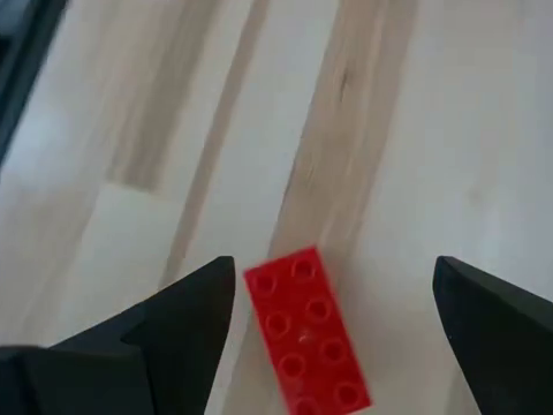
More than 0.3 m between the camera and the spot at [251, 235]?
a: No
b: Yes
a
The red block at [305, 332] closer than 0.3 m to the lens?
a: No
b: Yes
b
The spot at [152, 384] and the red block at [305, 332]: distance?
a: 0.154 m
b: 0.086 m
b
